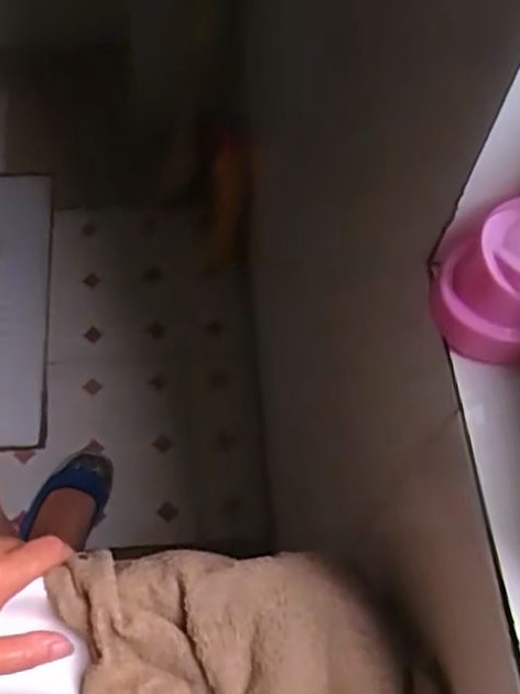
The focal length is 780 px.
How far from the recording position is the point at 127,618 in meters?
0.40

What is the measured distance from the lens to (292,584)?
1.373ft

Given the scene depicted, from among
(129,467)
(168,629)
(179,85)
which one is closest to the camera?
(168,629)

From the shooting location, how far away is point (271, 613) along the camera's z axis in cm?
39.7

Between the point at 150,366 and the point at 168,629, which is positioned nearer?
the point at 168,629

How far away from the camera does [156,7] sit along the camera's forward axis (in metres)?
1.23

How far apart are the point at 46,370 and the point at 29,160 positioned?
624mm

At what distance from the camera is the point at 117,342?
1211 millimetres

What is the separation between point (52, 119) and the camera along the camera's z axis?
1.52 metres

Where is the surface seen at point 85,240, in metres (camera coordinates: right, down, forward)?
(-0.296, -0.177, 1.297)

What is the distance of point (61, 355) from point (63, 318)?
6.7 centimetres

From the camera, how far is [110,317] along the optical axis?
48.66 inches

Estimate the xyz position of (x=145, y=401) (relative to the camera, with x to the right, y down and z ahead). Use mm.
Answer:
(-177, 84, 1174)

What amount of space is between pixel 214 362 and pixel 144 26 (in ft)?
1.81

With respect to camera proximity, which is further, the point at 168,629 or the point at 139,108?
the point at 139,108

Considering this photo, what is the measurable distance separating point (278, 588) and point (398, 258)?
0.90m

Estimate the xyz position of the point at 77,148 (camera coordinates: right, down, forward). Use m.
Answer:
(-0.367, -0.393, 1.551)

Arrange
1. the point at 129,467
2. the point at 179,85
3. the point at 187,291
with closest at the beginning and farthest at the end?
the point at 129,467
the point at 187,291
the point at 179,85

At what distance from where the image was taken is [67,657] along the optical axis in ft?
1.40

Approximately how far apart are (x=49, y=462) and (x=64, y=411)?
0.08 m

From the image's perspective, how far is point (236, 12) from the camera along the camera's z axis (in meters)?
1.32

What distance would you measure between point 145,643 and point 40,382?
32.17 inches

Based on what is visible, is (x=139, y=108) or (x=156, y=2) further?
(x=139, y=108)
